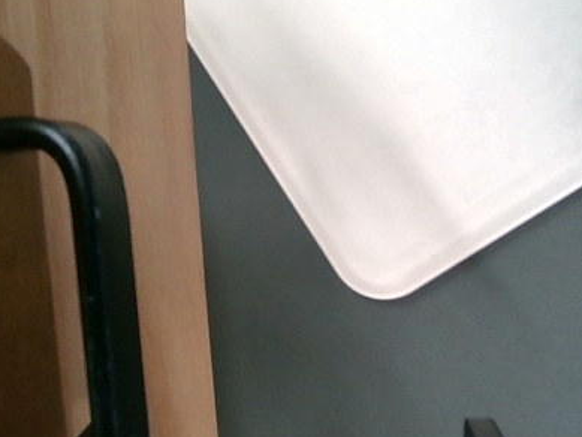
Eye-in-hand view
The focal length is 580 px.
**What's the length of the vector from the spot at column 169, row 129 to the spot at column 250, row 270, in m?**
My estimate is 0.211 m.

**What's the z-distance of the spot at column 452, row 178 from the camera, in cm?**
Maybe 35.7 cm.

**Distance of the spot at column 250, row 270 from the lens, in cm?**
I'd say 41.1 cm.

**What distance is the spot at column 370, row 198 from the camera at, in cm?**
Depth: 37.6 cm.

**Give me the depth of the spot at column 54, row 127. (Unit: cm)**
Approximately 12.8 cm.

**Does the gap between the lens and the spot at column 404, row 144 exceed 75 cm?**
No.

